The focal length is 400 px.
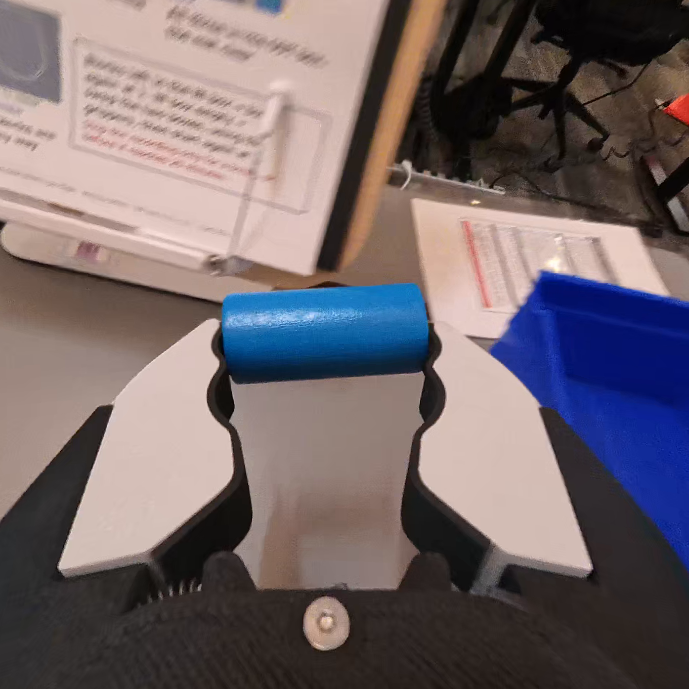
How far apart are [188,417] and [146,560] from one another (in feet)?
0.102

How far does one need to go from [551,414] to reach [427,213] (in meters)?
0.386

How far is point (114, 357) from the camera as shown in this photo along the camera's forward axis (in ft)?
0.938

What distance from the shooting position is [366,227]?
0.223 m

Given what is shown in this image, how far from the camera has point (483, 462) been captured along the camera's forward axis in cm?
7.8

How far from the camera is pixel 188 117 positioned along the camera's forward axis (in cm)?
19.7

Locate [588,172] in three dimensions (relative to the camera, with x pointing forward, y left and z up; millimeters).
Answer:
(1991, -1177, 831)

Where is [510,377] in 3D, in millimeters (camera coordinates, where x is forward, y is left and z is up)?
(101, -41, -8)

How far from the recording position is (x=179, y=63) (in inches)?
7.38

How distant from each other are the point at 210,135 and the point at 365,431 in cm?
21.4

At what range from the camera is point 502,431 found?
8.5cm

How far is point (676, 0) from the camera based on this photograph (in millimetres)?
1203

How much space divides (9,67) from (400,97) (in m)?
0.192

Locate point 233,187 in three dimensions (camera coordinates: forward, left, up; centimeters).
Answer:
(20.9, 5.9, 8.3)

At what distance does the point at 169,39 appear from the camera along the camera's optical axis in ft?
0.601

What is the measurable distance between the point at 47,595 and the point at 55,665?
0.034 ft

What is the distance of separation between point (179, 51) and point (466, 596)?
0.775ft

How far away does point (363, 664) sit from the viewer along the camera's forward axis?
0.152ft
